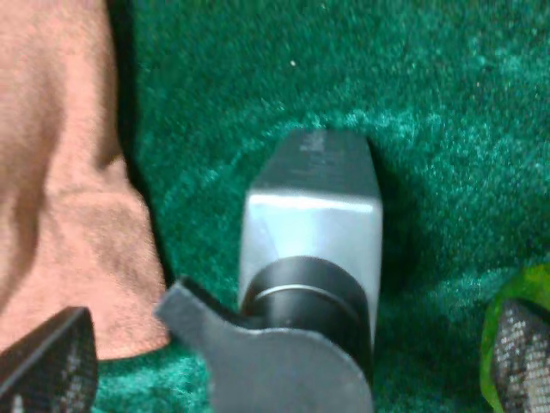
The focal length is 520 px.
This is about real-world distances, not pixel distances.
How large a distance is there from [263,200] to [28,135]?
0.12 meters

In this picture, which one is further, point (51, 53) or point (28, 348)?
point (51, 53)

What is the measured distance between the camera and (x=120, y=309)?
0.22m

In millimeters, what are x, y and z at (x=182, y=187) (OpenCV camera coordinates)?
(-40, -10, 228)

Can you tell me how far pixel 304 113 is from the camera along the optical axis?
212mm

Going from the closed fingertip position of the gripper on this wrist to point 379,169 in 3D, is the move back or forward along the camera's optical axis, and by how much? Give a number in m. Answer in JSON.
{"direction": "forward", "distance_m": 0.096}

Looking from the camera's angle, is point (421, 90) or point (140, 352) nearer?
point (421, 90)

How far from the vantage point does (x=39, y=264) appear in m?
0.22

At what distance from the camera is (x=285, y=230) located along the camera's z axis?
12.0cm

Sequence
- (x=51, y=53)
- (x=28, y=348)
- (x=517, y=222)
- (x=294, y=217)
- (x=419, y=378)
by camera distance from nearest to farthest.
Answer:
(x=28, y=348) < (x=294, y=217) < (x=51, y=53) < (x=517, y=222) < (x=419, y=378)

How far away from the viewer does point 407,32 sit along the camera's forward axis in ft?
0.65

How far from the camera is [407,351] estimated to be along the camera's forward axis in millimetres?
240

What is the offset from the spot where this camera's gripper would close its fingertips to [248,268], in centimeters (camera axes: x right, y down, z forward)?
(-1.0, -1.7, 0.3)

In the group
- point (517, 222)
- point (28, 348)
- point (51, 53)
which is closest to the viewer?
point (28, 348)

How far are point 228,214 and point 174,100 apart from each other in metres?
0.05

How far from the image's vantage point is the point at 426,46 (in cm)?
19.9

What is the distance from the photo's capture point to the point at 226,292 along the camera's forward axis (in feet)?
0.80

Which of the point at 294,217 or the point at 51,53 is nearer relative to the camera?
the point at 294,217

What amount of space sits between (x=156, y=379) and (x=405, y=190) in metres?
0.15

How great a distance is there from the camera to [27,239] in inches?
8.52

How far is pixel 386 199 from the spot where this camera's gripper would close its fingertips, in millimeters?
114

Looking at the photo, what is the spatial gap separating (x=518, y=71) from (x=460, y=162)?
3.9 cm

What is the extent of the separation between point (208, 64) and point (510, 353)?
156mm

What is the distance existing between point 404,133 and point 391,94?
0.02 m

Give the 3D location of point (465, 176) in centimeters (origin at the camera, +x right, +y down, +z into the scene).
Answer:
(7.9, -1.4, 21.3)

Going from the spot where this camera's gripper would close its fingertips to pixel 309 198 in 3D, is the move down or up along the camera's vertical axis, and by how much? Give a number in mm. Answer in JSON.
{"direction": "up", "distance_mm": 33}

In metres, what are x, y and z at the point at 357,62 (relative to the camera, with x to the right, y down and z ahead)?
(0.033, -0.058, 0.204)
